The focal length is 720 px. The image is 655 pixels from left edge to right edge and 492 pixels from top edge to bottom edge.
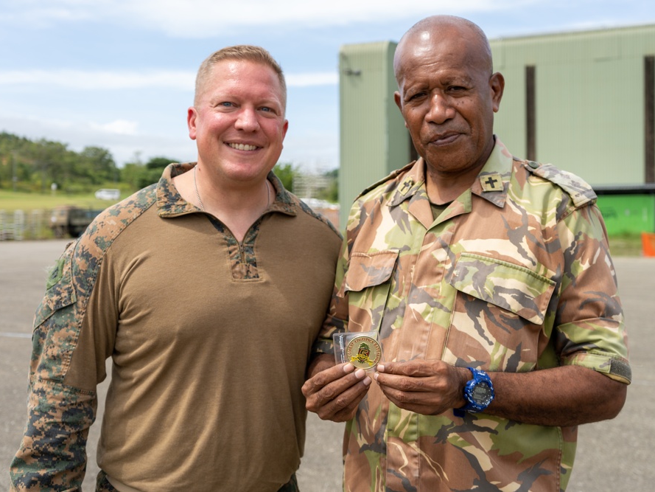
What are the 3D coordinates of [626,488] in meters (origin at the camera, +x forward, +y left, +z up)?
(5.18, -2.14, -1.73)

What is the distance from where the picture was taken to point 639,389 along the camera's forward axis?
7616 millimetres

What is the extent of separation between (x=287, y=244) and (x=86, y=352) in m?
0.90

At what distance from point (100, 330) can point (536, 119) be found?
122ft

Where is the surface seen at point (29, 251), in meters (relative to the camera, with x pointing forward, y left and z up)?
(33.42, 13.83, -0.27)

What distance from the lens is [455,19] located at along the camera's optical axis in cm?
269

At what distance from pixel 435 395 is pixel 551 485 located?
62 cm

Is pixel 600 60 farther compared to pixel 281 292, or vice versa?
pixel 600 60

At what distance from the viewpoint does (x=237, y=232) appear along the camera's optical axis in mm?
2935

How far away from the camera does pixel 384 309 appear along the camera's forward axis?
2.76m

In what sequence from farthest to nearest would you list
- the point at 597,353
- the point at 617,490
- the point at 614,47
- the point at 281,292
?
the point at 614,47 > the point at 617,490 > the point at 281,292 > the point at 597,353

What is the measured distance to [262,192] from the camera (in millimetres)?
3082

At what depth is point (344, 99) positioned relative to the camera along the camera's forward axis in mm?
37130

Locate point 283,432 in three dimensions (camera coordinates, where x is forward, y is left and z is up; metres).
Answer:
(2.90, 0.18, -0.75)

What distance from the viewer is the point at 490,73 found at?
2.76m

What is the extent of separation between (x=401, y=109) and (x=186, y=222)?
3.16 feet

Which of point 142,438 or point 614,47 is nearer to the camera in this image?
point 142,438

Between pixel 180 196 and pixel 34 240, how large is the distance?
161 feet

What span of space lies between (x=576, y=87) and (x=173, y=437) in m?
37.7

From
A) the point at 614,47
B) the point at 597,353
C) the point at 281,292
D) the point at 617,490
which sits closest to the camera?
the point at 597,353

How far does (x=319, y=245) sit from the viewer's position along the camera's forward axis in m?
3.15

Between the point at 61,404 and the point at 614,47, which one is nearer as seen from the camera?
the point at 61,404

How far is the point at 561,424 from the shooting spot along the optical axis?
8.16ft
